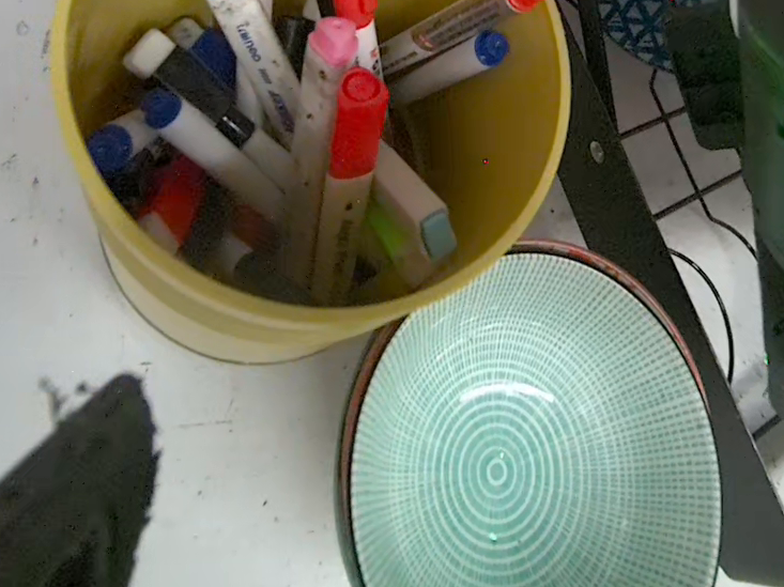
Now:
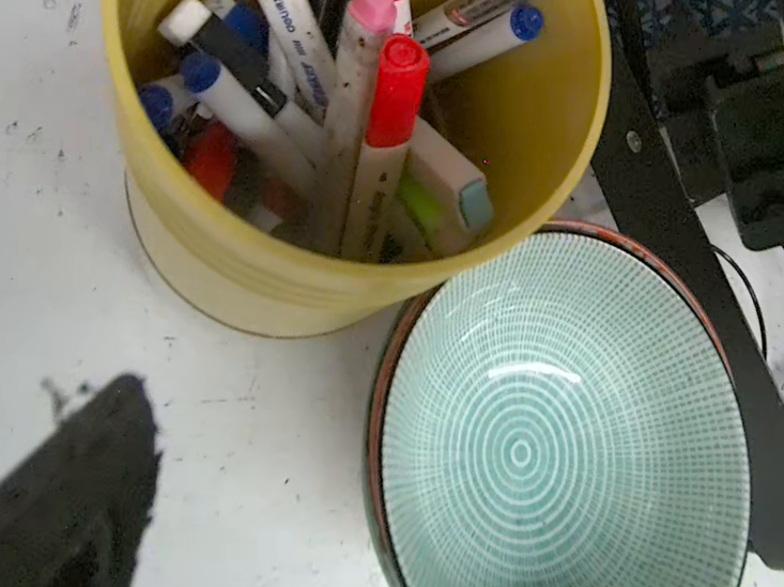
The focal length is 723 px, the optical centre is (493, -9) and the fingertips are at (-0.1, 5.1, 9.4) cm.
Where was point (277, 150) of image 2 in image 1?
[245, 179]
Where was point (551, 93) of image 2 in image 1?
[514, 116]
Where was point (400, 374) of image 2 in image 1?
[370, 401]
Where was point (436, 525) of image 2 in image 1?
[410, 548]
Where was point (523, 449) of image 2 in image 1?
[499, 468]
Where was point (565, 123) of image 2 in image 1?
[528, 145]
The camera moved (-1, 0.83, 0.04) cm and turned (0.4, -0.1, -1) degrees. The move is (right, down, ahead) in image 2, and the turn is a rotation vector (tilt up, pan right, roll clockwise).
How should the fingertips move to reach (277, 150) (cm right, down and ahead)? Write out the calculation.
Match in image 1: (245, 179)
Lens distortion: small
With the camera's turn undone = (245, 179) rotated by (-0.4, 0.1, 1) degrees = (243, 180)
Shift in x = 243 - 277 = -34 px
Pixels from centre = 243 - 493 = -250 px
Depth = (focal length × move right - pixels from centre × move ahead) / shift = (723 × (-1) - (-250) × 0.04) / (-34) = (-723 - (-10)) / (-34) = -713 / (-34) = 21.0 cm
Right of the camera ≈ -6.3 cm
Down from the camera ≈ 4.3 cm
From the fingertips = (right, down, depth) - fingertips = (-6.3, 4.3, 21.0) - (-0.1, 5.1, 9.4) = (-6.2, -0.8, 11.6) cm
Between the fingers? no
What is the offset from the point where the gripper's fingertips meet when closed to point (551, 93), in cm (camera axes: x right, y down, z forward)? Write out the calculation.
Match in image 1: (514, 116)
Lens distortion: small
With the camera's turn undone = (514, 116) rotated by (-0.4, 0.1, 1) degrees = (513, 122)
Shift in x = 513 - 551 = -38 px
Pixels from centre = 513 - 493 = 20 px
Depth = (focal length × move right - pixels from centre × move ahead) / shift = (723 × (-1) - 20 × 0.04) / (-38) = (-723 - 0.8) / (-38) = -723.8 / (-38) = 19.0 cm
Right of the camera ≈ 1.5 cm
Down from the camera ≈ 2.5 cm
From the fingertips = (right, down, depth) - fingertips = (1.5, 2.5, 19.0) - (-0.1, 5.1, 9.4) = (1.6, -2.6, 9.6) cm
Between the fingers? no
